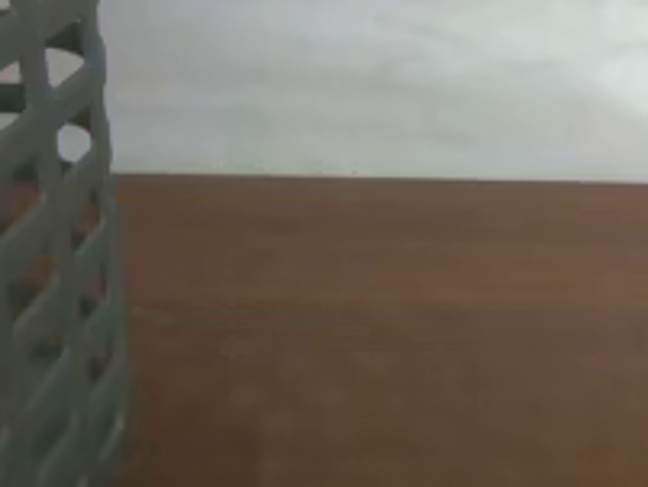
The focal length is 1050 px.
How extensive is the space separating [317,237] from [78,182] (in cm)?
27.3

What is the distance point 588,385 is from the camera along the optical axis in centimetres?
43.0

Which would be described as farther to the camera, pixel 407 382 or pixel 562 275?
pixel 562 275

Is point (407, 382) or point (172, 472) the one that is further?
point (407, 382)

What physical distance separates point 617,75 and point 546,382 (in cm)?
23.5

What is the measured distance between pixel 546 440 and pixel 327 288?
0.159 meters

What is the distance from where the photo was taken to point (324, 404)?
17.16 inches

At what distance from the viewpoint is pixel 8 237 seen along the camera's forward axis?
276 millimetres

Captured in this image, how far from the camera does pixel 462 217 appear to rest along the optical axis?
0.585 metres

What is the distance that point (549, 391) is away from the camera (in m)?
0.428

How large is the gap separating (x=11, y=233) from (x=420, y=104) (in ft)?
1.241

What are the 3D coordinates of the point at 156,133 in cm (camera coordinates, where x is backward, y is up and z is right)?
(-66.7, 6.3, -9.3)

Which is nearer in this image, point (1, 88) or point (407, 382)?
point (1, 88)

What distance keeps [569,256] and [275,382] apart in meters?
0.174

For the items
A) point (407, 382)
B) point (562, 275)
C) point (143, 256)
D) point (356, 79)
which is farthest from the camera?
point (356, 79)

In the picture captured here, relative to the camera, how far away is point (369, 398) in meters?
0.437

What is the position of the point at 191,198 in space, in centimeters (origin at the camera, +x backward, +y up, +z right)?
(-63.7, 2.5, -7.1)

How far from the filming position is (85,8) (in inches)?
11.97

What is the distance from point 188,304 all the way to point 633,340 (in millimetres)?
210

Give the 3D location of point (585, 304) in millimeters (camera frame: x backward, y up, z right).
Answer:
(-489, -29, 124)

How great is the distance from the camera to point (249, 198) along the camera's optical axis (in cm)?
63.1

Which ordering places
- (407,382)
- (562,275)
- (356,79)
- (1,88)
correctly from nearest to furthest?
(1,88), (407,382), (562,275), (356,79)

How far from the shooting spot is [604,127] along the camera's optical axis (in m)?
0.607
